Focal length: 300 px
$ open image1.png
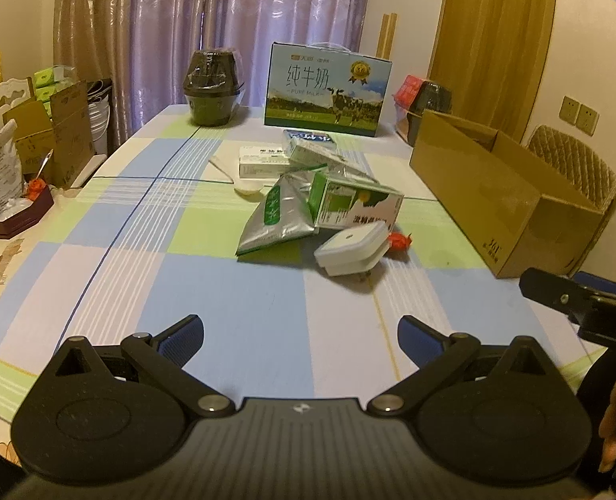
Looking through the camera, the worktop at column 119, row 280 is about 253 mm away.
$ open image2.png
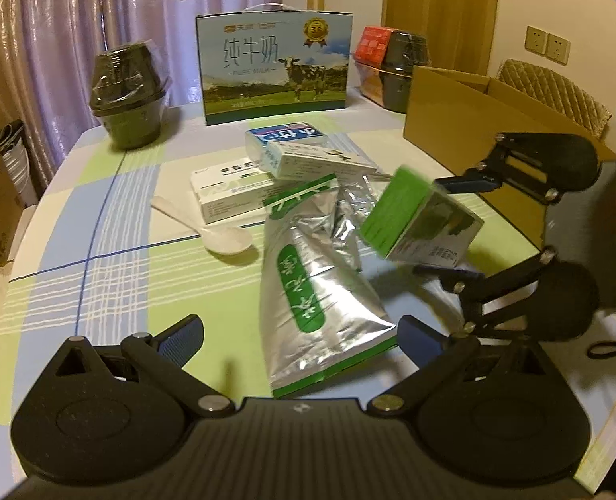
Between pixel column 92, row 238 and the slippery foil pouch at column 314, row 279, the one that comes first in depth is the slippery foil pouch at column 314, row 279.
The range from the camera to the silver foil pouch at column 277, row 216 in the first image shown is 311 mm.
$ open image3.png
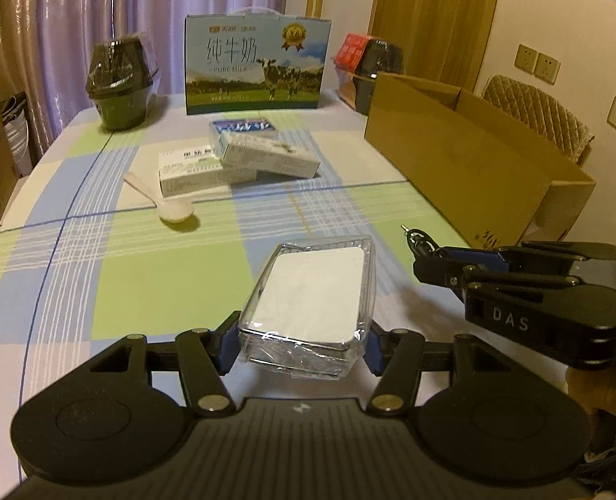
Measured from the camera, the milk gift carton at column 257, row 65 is 472 mm away.
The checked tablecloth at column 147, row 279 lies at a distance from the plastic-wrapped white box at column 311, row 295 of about 173 mm.
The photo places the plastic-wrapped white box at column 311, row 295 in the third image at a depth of 144 mm.
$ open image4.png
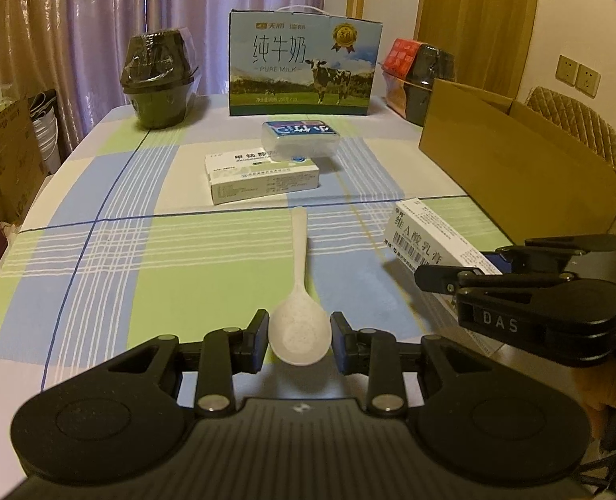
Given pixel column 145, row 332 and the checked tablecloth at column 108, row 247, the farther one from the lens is the checked tablecloth at column 108, row 247.
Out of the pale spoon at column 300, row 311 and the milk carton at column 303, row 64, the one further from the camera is the milk carton.
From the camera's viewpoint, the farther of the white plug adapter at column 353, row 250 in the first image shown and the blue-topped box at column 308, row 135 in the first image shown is the blue-topped box.
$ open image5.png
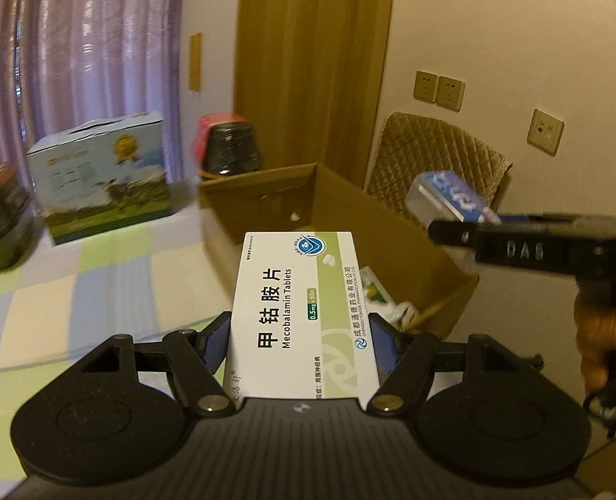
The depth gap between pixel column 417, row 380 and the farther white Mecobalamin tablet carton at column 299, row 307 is 79 mm.
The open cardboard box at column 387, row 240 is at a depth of 405 mm.
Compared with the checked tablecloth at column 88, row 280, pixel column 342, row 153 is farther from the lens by 561 mm.
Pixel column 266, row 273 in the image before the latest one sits 242 mm from the camera.
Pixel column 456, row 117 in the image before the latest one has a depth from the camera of 356 mm.
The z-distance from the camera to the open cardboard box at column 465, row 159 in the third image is 302 mm.
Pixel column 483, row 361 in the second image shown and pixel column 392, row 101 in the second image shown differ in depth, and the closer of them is pixel column 483, row 361 in the second image shown.
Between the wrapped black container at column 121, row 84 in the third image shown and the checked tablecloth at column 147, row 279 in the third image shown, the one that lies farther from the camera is the wrapped black container.
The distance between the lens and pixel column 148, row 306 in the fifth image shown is 377 mm.
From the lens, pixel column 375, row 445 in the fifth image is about 48 mm away.
